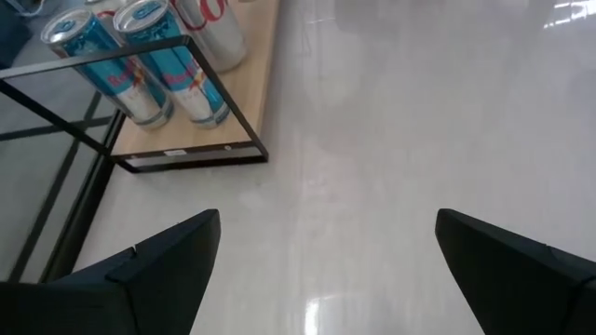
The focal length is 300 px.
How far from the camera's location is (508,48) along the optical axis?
1.239 ft

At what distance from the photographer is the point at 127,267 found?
6.4cm

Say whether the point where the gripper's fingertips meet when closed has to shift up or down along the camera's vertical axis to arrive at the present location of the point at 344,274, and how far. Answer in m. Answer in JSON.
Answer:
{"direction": "down", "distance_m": 0.083}

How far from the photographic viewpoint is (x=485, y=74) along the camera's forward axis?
1.203 ft

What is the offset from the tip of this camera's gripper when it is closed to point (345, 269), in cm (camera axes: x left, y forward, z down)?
(-3.4, 18.5, 7.8)

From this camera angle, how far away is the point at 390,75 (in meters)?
0.401

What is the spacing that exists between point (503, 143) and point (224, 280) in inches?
12.99

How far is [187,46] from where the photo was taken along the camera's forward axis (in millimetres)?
224

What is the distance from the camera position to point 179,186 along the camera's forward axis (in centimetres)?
39.1

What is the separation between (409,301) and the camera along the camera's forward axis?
268 millimetres

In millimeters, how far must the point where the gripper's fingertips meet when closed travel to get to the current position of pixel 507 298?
56

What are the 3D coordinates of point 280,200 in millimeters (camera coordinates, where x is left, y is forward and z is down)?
(23, 348, 35)

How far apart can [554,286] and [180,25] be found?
30.7cm

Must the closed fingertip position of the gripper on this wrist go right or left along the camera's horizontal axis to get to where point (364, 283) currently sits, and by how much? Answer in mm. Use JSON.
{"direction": "right", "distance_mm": 50}

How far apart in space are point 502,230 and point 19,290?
4.16 inches

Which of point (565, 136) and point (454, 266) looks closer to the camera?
point (454, 266)

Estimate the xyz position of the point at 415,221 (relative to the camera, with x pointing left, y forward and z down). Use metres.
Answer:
(-0.115, 0.302, 0.051)

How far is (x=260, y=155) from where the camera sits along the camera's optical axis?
0.370 m

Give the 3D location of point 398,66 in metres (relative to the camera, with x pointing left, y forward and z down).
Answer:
(-0.131, 0.406, -0.140)

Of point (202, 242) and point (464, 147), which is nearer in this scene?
point (202, 242)

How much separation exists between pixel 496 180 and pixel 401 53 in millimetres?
214

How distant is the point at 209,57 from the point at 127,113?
12.1 cm

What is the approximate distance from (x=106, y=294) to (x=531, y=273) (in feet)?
0.292

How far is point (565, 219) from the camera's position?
272 millimetres

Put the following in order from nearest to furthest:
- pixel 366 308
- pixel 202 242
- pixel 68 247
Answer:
1. pixel 202 242
2. pixel 366 308
3. pixel 68 247

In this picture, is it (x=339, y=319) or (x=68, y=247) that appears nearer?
(x=339, y=319)

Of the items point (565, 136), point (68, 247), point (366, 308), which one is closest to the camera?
point (366, 308)
